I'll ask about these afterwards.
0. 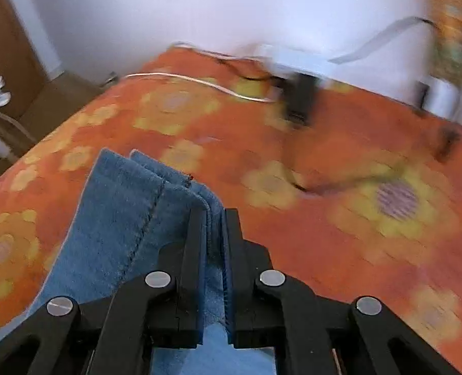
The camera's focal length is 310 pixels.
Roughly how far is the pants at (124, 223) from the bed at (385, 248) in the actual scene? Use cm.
Approx. 27.1 cm.
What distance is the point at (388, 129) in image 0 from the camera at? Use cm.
Approx. 39.5 cm.
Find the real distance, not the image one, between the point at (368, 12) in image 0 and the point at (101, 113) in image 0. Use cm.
Approx. 50.9 cm.
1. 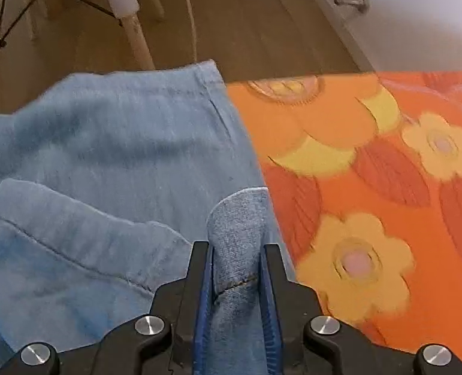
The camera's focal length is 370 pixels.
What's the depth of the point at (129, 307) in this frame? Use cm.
Approx. 14.6 cm.
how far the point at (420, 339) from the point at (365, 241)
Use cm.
Approx. 6.2 cm.
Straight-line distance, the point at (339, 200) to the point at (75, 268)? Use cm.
Approx. 14.1 cm.
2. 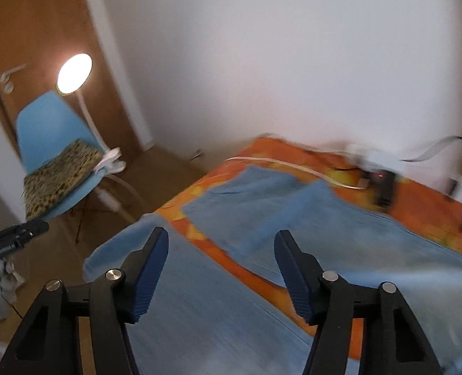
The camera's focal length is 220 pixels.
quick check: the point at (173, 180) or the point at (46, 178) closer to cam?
The point at (46, 178).
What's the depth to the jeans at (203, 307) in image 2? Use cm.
Approx. 29.3 cm.
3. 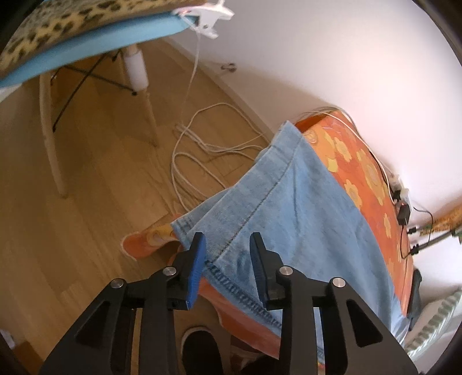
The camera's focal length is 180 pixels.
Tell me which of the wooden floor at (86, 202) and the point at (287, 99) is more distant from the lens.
The point at (287, 99).
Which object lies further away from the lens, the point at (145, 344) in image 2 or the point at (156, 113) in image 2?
The point at (156, 113) in image 2.
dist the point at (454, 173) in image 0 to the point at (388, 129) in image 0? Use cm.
Approx. 11.5 cm.
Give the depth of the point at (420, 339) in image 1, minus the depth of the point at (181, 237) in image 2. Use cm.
-26.6 cm.
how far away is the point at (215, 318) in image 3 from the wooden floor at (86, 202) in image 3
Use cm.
Approx. 51.3 cm.
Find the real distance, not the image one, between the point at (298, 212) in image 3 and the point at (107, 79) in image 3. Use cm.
Approx. 45.8 cm.
